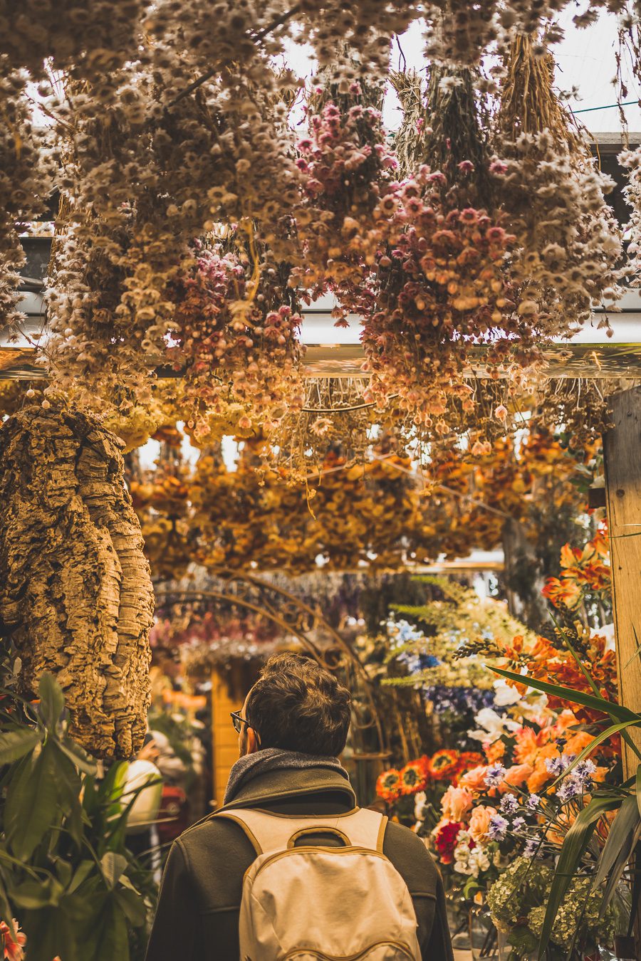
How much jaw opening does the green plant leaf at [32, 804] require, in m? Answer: 0.07
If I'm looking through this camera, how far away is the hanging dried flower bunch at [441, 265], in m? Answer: 1.96
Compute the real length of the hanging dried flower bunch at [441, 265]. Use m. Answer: 0.54
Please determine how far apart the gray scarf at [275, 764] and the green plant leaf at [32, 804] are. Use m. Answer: 0.48
